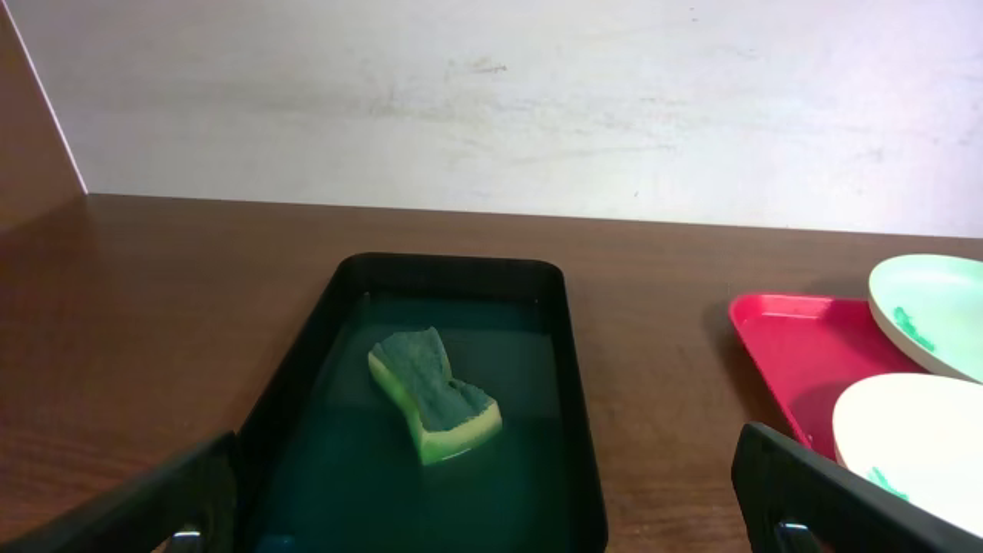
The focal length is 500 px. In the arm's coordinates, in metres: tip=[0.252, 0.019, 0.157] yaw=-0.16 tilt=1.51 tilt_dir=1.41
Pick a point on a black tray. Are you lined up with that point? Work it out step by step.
Black tray: pixel (567, 369)
Where the gripper would land, going straight down: below the image
Error right in the image ≈ 0.057 m
Error up in the image ≈ 0.204 m
Image right, in the arm's axes = (cos(yaw), sin(yaw)) = (cos(-0.16), sin(-0.16)) = (0.987, -0.159)
Image up, in the arm's axes = (-sin(yaw), cos(yaw)) = (0.159, 0.987)
Move = error right × image right + error up × image up = 0.057 × (0.987, -0.159) + 0.204 × (0.159, 0.987) = (0.089, 0.192) m
Target = tip + move = (0.252, 0.019) + (0.089, 0.192) = (0.341, 0.211) m
Distance to move = √(0.089² + 0.192²) = 0.212 m
Lined up (within 0.02 m)? 0.212 ≥ 0.02, so no
